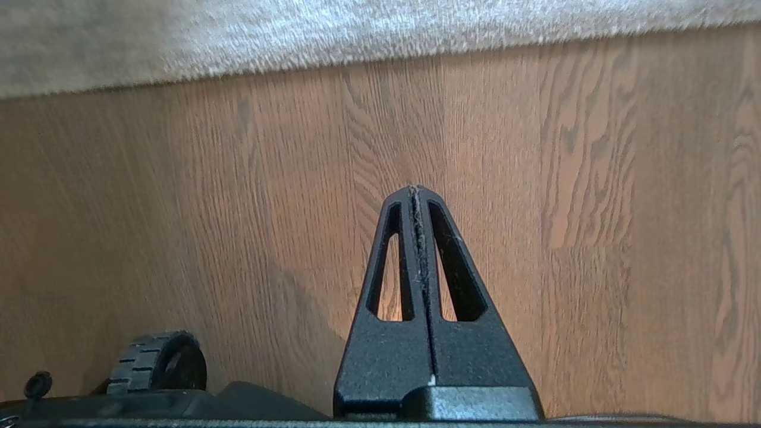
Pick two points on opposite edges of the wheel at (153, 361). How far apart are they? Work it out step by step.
Actual span ≈ 11.0 cm
Edges: (118, 364), (205, 359)
Span in the image = √((205 − 118)² + (364 − 359)²) = 87 px
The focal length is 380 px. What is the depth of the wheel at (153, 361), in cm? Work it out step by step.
Distance = focal length × actual span / span in the image = 380 × 11.0 / 87 = 48.0 cm
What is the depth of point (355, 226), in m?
0.53
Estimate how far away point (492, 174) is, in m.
0.51
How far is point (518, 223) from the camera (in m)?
0.52
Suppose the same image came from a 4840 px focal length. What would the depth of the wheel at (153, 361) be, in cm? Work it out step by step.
Distance = focal length × actual span / span in the image = 4840 × 11.0 / 87 = 612.0 cm
